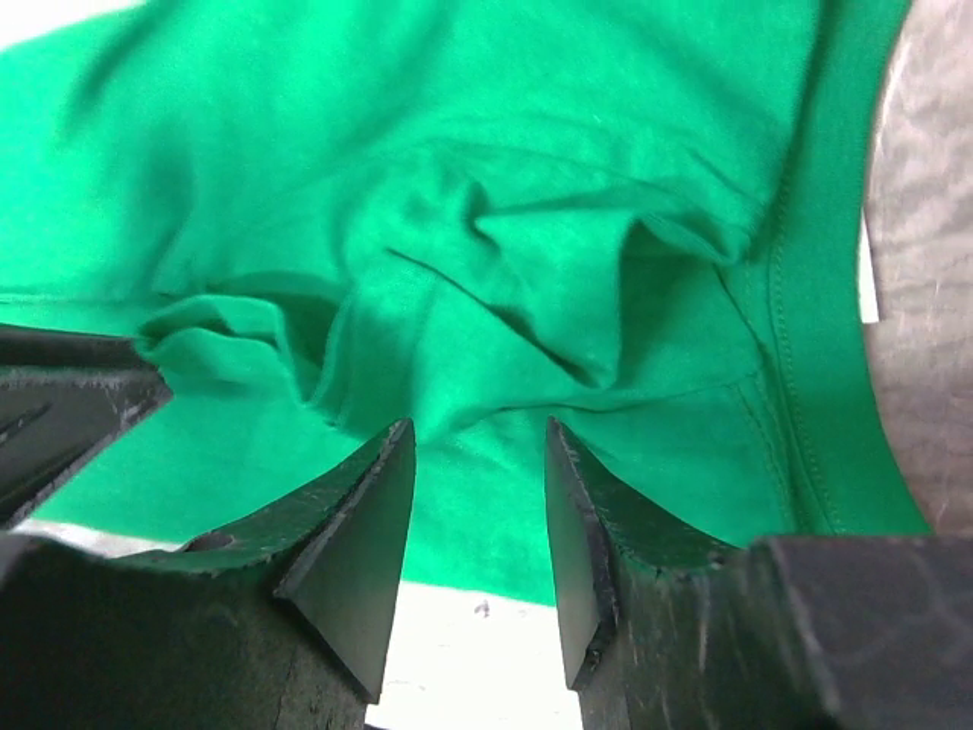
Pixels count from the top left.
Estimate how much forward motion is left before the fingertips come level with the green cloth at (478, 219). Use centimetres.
6.0

